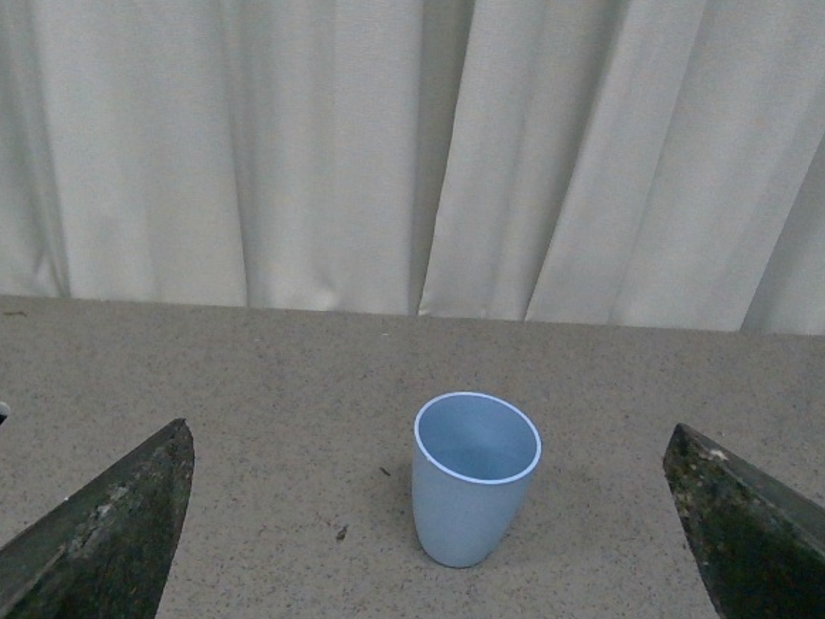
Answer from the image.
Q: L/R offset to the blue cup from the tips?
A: 6.5 cm right
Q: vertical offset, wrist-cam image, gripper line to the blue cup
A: 19.9 cm down
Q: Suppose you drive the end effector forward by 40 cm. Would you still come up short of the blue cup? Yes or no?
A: no
